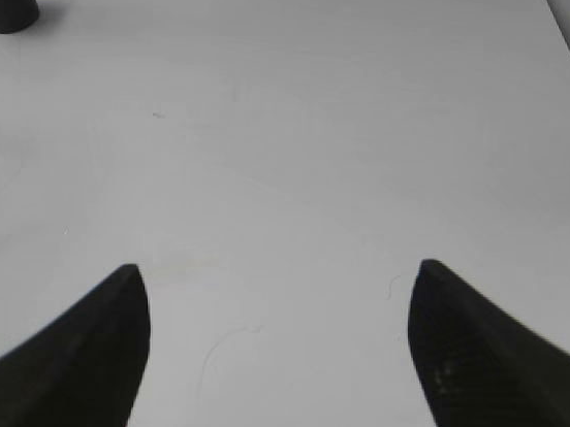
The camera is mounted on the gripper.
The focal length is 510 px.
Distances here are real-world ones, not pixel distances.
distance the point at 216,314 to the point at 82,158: 190 mm
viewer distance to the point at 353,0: 564 mm
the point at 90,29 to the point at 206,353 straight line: 384 mm
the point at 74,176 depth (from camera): 421 mm
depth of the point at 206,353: 335 mm
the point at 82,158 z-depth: 433 mm
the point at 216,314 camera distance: 350 mm
